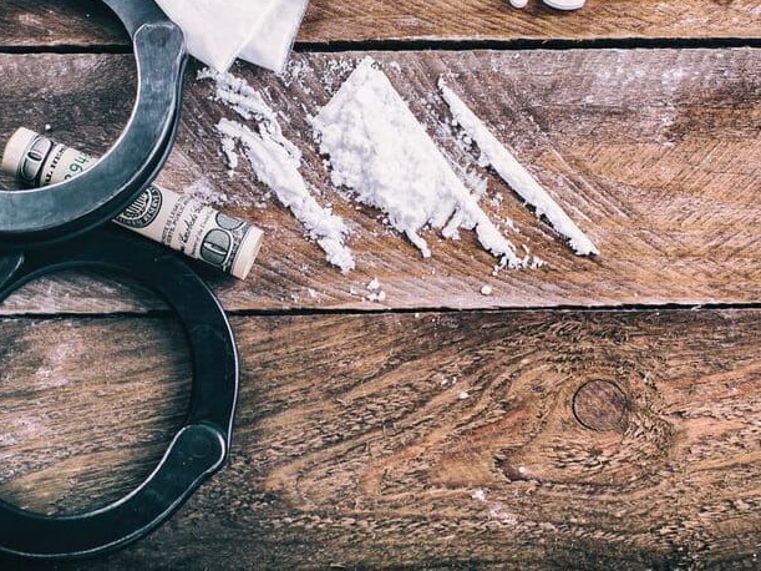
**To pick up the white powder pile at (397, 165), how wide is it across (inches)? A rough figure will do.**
1

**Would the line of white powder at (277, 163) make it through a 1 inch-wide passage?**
Yes.

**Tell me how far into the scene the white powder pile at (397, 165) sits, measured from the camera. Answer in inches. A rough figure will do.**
9

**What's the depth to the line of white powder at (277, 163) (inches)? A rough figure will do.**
9

